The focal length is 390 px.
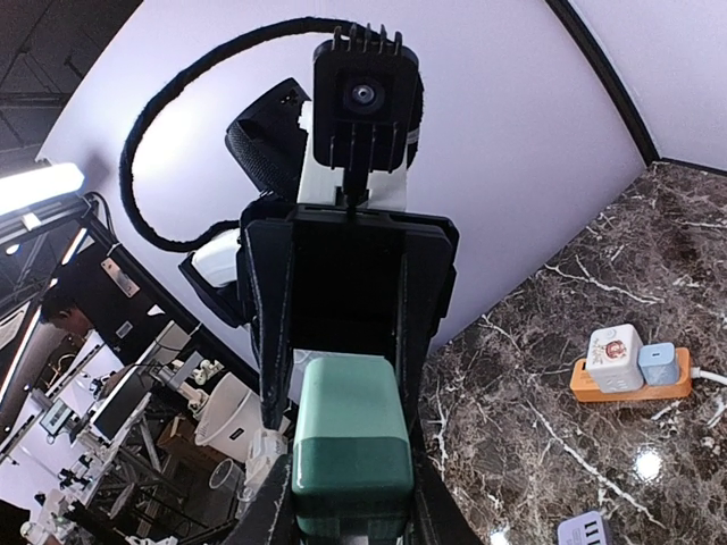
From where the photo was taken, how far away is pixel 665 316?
40.7 cm

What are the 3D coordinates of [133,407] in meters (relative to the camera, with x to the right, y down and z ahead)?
(-0.560, 0.340, 0.850)

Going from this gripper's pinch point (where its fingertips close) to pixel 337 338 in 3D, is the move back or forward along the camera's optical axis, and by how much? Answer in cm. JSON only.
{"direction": "forward", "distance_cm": 9.1}

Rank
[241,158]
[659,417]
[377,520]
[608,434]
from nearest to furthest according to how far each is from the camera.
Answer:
1. [377,520]
2. [241,158]
3. [659,417]
4. [608,434]

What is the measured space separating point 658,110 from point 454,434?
2.361 ft

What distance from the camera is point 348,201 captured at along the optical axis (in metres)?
0.18

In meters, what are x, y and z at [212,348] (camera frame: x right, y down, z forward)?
(-0.307, 0.162, 0.810)

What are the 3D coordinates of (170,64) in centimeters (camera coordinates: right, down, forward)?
(-34.5, -39.8, 61.2)

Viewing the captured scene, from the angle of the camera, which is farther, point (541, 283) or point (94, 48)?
point (94, 48)

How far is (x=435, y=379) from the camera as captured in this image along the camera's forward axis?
702 millimetres

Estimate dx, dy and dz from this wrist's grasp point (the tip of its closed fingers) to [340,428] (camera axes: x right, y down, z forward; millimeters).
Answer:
(-3, -17, -10)

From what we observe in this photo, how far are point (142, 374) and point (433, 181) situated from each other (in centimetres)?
82.2

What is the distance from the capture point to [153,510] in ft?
7.95

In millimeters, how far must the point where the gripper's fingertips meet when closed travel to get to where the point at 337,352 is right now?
96

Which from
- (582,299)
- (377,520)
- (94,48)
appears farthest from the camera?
(94,48)

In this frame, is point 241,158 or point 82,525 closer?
point 241,158

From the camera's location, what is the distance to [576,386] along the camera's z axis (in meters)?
0.42

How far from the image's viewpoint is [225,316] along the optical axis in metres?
0.51

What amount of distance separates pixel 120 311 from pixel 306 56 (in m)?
0.71

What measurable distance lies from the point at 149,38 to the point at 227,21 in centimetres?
16.4

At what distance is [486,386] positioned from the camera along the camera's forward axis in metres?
0.59

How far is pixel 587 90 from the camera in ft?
2.10

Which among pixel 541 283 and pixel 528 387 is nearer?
pixel 528 387

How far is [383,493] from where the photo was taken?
0.237 feet

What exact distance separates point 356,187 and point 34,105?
10.762 ft

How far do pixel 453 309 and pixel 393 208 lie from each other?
0.65 meters

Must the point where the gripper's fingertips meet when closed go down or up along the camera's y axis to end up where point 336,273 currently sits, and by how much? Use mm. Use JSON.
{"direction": "up", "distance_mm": 52}
